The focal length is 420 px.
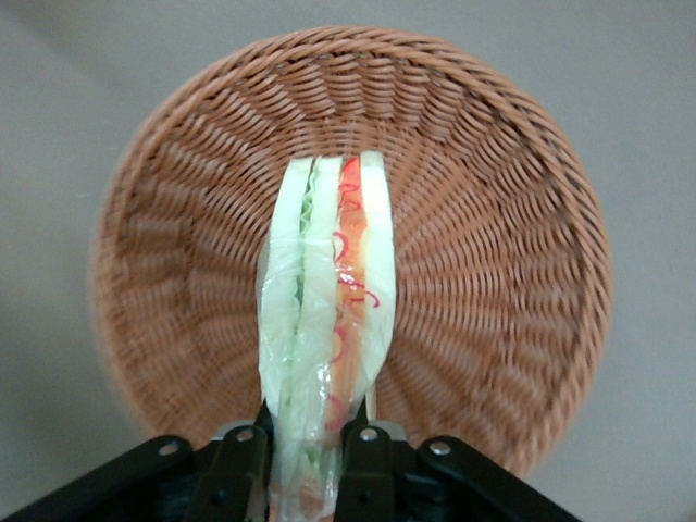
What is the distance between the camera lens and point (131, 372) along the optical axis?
0.252 metres

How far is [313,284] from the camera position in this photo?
0.148m

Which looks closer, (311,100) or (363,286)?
(363,286)

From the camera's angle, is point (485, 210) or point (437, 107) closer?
point (437, 107)

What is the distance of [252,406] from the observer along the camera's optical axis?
0.288m

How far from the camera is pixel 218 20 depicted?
274 mm

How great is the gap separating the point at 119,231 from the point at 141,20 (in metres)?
0.146

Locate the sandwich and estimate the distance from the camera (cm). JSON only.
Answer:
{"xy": [327, 315], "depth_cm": 14.4}

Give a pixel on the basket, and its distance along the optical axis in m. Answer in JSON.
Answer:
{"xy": [489, 273], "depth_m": 0.271}

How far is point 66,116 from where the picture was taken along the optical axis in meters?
0.285

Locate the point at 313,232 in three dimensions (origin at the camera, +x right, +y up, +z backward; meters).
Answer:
(-0.014, 0.013, -0.156)

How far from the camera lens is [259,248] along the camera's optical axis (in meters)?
0.276

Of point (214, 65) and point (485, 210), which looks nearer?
point (214, 65)

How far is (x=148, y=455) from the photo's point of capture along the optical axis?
0.106 metres

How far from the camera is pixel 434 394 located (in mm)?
282

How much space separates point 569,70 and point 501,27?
0.051 metres

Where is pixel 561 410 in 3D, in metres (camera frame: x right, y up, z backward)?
(0.119, -0.081, -0.236)

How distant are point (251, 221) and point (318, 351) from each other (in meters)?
0.158

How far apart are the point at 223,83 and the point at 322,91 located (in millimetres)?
56
